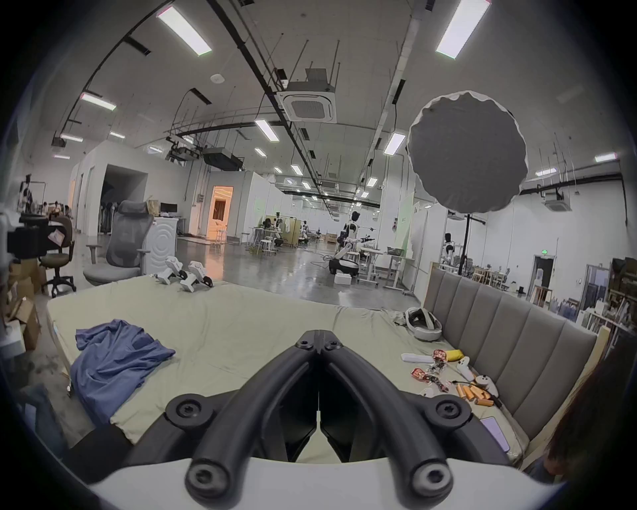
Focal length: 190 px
Query: At which pixel can you see the green-sheeted bed, and how far away, in m? If it isn't there, say not visible.
Result: (242, 331), 0.7 meters
Query: Say whether the spot at pixel (375, 170) is located less than 5 meters from the camera that shot this. Write 1 for yes and 0 for no.
Result: 0
Query: The spot at pixel (205, 191) is how far from the camera (m)? Round it.
Result: 6.9 meters.
